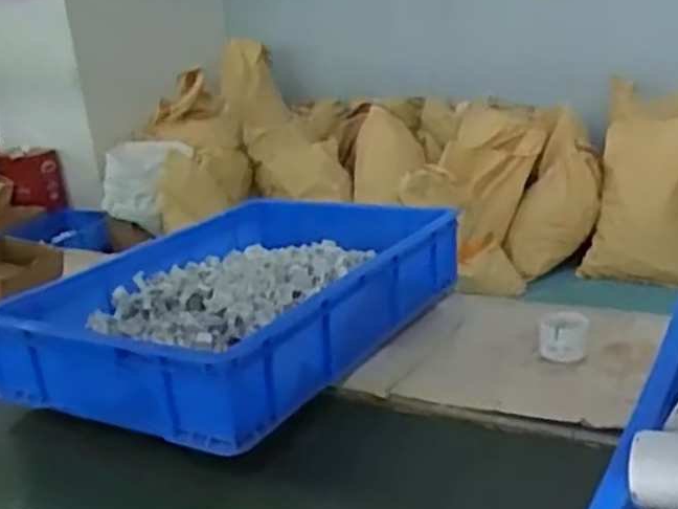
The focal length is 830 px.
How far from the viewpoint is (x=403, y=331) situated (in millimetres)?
1165

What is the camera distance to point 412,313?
1.195m

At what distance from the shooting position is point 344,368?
104.1 cm

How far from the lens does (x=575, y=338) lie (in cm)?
101.0

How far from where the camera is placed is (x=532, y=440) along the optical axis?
0.892 m

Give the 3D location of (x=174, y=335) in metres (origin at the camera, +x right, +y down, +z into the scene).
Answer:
(-0.217, 0.107, 1.099)

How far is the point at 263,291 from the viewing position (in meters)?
1.108

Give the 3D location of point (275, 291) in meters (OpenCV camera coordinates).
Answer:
(-0.084, 0.050, 1.105)

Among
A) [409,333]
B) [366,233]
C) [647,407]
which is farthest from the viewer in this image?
[366,233]

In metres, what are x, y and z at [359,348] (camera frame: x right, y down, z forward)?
(0.026, 0.122, 1.076)

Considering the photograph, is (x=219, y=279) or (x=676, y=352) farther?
(x=219, y=279)

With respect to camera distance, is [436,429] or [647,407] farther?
[436,429]

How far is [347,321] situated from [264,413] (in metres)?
0.190

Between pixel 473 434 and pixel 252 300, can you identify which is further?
pixel 252 300

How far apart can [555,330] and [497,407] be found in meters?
0.137

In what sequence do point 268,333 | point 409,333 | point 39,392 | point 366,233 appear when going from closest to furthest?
1. point 268,333
2. point 39,392
3. point 409,333
4. point 366,233

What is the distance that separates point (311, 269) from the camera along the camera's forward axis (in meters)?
1.133

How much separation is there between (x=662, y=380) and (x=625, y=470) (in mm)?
165

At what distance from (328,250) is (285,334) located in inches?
10.45

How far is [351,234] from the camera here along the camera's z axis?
1.370 metres

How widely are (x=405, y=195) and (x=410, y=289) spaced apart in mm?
1814

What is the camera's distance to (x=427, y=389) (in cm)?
100.3

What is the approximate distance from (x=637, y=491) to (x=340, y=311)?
1.657ft
